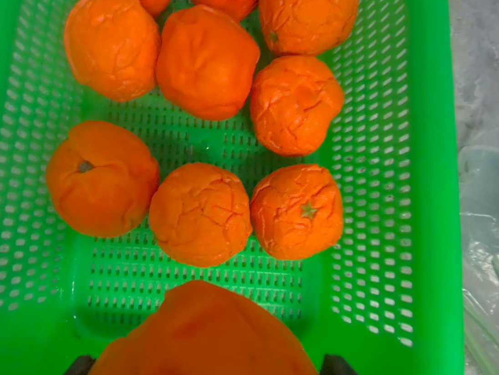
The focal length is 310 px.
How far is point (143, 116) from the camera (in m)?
0.251
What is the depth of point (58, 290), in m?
0.221
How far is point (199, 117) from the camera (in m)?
0.211
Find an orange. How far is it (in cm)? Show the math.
Location: (103, 169)
Opposite edges: (80, 232), (121, 128)
Span in pixels = sqrt((121 - 80)^2 + (232 - 128)^2) = 112 px
Real span ≈ 6.6 cm
Depth = focal length * real span / span in pixels = 310 * 6.6 / 112 = 18.3 cm
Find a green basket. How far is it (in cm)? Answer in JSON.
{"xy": [33, 293], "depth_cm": 20.0}
